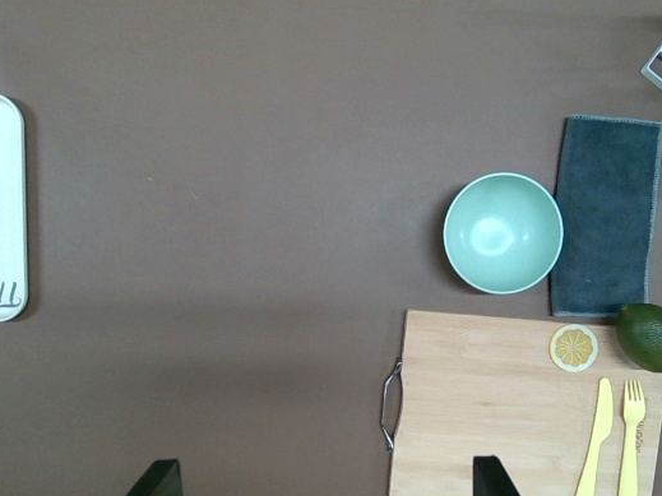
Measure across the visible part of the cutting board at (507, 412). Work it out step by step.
True span ≈ 32.2 cm
Edges: (400, 404), (660, 424)
Span in pixels = √((660 − 400)² + (424 − 404)²) = 261 px
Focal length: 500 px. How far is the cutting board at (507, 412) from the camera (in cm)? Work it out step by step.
Depth = focal length × true span ÷ span in pixels = 500 × 32.2 ÷ 261 = 61.7 cm
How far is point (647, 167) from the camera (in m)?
0.580
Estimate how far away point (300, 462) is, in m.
0.605
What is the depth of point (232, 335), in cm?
59.3
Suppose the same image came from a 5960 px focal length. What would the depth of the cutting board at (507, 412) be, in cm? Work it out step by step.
Depth = focal length × true span ÷ span in pixels = 5960 × 32.2 ÷ 261 = 735.3 cm
